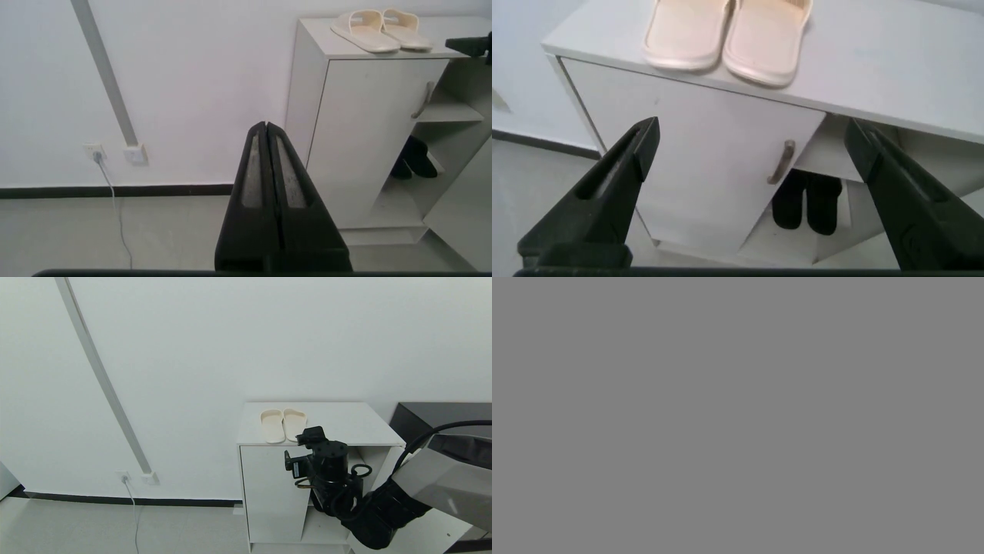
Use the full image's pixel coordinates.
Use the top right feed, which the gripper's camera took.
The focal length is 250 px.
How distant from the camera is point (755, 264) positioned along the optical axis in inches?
26.51

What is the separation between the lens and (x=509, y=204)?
795 mm

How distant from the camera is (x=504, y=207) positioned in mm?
791

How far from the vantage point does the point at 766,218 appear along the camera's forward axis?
0.737m

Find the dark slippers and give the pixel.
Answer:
[810,202]

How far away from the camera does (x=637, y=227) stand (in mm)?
796
